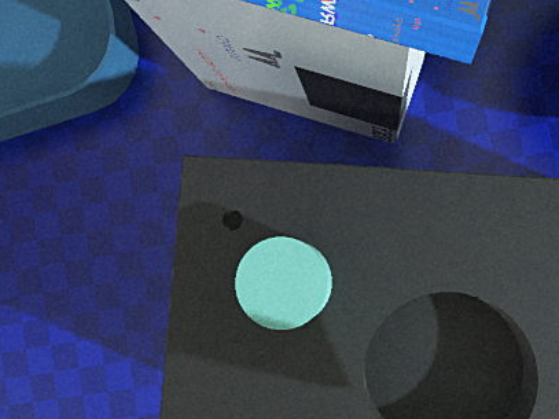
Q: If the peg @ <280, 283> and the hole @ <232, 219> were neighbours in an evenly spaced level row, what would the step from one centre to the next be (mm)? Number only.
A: 21
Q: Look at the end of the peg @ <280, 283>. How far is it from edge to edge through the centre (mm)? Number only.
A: 20
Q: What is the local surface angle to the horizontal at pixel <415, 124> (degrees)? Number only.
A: 0
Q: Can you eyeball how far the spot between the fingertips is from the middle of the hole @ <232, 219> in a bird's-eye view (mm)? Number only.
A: 51
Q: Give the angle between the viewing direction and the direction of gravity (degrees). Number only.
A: 12
